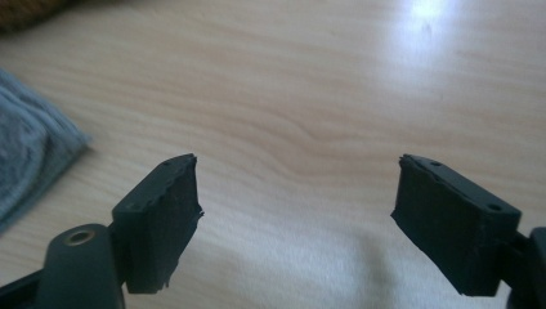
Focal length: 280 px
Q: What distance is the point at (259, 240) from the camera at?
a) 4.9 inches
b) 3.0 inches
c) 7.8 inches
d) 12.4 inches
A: a) 4.9 inches
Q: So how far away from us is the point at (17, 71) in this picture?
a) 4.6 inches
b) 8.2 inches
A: b) 8.2 inches
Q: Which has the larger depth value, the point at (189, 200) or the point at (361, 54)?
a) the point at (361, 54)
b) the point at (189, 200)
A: a) the point at (361, 54)
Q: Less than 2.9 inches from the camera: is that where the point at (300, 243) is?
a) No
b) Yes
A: a) No
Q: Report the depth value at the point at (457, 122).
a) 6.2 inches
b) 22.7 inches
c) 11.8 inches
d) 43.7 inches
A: a) 6.2 inches
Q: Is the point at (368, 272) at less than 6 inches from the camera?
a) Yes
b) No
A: a) Yes
